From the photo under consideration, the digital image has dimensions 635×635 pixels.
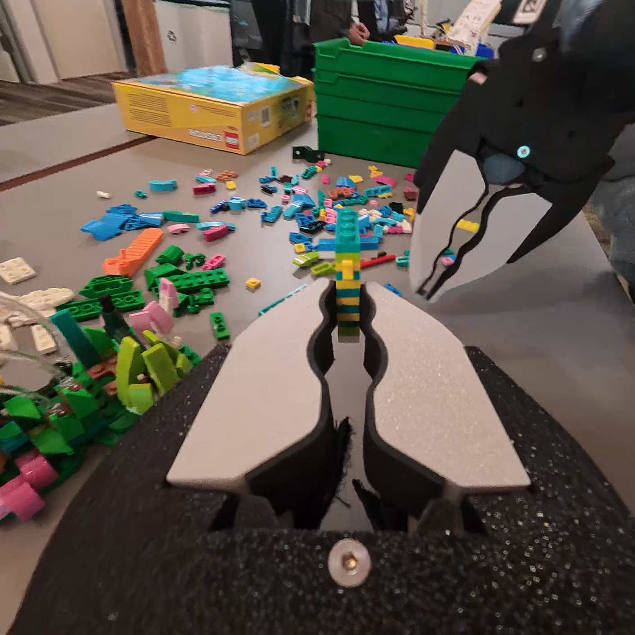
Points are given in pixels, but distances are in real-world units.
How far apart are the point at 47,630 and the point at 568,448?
0.09m

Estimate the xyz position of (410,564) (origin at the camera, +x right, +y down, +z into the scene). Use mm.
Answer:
(13, 33, 49)

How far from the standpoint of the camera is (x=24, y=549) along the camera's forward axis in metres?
0.15

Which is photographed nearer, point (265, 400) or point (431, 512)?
point (431, 512)

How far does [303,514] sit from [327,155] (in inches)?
19.51

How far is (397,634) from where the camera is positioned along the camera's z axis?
43 millimetres

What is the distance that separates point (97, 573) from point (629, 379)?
0.959 feet

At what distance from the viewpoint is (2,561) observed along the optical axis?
14.4cm

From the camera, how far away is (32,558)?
146mm

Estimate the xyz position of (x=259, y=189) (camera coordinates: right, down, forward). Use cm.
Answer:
(-6.4, -14.7, 41.9)

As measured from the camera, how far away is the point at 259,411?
0.08m

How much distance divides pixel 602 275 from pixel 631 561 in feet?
1.18

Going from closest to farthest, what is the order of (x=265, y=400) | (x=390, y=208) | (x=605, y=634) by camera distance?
1. (x=605, y=634)
2. (x=265, y=400)
3. (x=390, y=208)

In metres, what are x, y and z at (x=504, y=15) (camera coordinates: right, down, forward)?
(2.234, -3.590, 4.067)

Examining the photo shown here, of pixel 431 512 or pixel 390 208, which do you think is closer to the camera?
pixel 431 512

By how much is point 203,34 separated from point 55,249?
4.50 m

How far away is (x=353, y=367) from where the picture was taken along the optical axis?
22.2 centimetres

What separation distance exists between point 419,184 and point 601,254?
263 millimetres

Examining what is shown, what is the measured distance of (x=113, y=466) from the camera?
0.227ft

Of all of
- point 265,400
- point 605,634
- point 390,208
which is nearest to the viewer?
point 605,634

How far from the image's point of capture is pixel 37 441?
0.533 feet

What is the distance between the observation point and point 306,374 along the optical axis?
87mm
